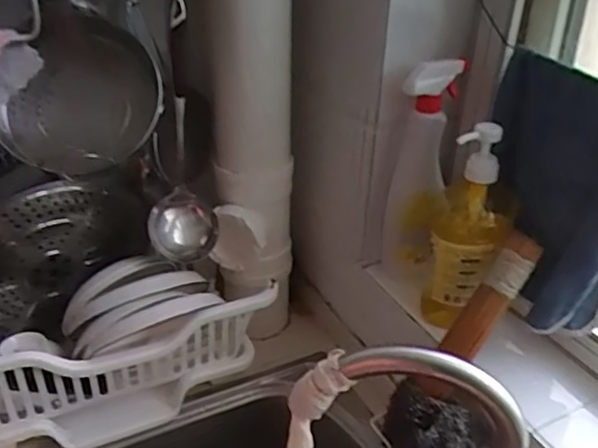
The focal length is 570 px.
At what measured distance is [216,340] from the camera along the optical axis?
870 mm

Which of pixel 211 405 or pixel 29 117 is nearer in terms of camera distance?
pixel 29 117

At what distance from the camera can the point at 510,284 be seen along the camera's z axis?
2.091ft

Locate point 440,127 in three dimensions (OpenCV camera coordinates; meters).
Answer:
(0.178, -0.122, 0.721)

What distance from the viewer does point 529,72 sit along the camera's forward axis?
0.651 metres

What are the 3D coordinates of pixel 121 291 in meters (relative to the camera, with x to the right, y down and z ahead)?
(-0.233, 0.088, 0.752)

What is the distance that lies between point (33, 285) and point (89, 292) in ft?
0.295

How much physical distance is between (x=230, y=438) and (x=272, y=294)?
0.254 metres

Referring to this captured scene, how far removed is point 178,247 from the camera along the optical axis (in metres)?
0.781

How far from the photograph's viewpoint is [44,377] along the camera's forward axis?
0.750 m

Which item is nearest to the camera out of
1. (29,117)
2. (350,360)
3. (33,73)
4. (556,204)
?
(350,360)

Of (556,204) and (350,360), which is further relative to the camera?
(556,204)

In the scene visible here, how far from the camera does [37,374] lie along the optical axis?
746 mm

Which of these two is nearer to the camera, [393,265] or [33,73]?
[33,73]

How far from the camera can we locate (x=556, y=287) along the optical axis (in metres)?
0.634

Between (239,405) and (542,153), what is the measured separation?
0.548 metres

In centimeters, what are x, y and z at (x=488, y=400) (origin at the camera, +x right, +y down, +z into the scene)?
(14.8, 13.8, 44.8)

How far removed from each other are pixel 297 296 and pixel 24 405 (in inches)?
17.74

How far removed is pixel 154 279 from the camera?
772mm

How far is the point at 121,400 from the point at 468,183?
541 millimetres

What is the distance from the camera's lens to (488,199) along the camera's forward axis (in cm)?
67.6

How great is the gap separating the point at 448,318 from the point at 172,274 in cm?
37.6

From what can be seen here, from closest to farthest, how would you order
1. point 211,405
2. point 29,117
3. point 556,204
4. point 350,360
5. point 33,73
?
point 350,360, point 556,204, point 33,73, point 29,117, point 211,405
